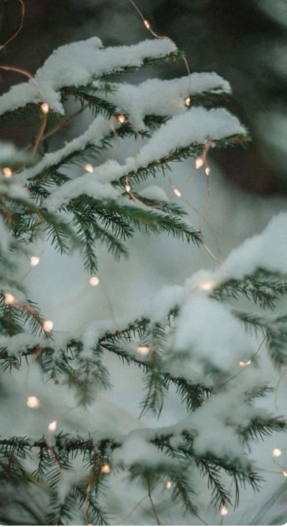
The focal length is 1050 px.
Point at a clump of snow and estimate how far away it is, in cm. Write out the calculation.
Position in the image: (163, 95)
Edges: (103, 98), (227, 82)
Size in pixels = √((227 − 103)² + (98 − 82)²) = 125 px
True size ≈ 13.5 cm
Distance from the camera = focal length × true size ÷ size in pixels = 1050 × 13.5 ÷ 125 = 113.4 cm
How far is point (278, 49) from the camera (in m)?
1.163
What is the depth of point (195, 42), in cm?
115.6
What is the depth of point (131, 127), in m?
1.137
